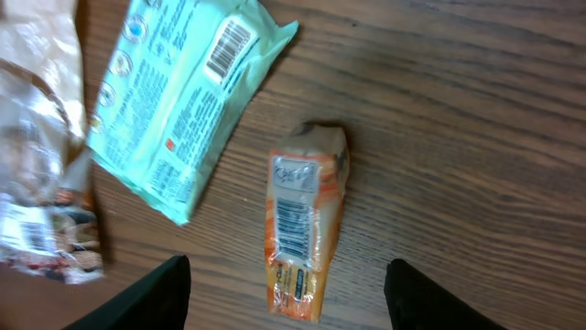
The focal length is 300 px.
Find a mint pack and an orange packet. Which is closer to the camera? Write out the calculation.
Mint pack: at (175, 110), depth ≈ 15.2 cm
Orange packet: at (307, 220), depth ≈ 10.9 cm
Compare the depths: 10.9 < 15.2
Answer: orange packet
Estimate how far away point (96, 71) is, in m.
0.184
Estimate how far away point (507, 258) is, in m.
0.144
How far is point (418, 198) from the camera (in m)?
0.149
